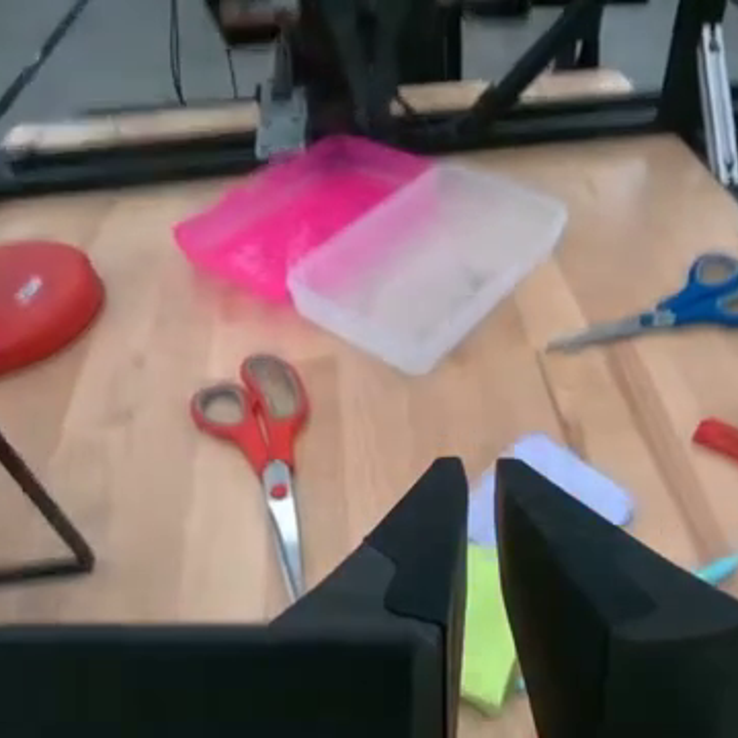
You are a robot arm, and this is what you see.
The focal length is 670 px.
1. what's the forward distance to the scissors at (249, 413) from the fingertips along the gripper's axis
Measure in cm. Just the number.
30.7
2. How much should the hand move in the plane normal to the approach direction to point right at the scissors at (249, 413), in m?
left: 0.125 and down: 0.118
